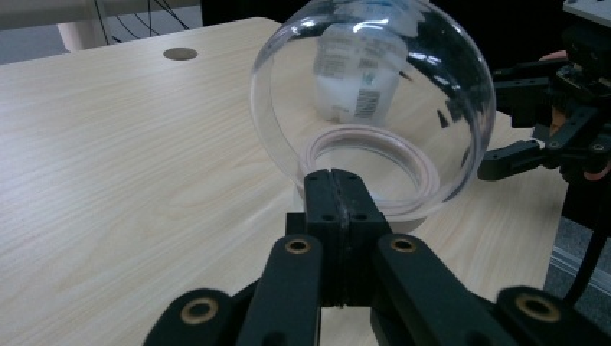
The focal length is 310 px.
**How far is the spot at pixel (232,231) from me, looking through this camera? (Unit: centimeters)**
roughly 24.2 centimeters

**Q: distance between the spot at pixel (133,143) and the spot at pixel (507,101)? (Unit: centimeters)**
roughly 34.8 centimeters

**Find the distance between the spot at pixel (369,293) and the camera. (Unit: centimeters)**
roughly 8.3 centimeters

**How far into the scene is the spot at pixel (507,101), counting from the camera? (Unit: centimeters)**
roughly 27.1 centimeters

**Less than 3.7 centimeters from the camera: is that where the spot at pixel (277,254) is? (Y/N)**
N

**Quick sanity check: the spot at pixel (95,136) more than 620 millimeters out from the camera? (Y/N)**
N

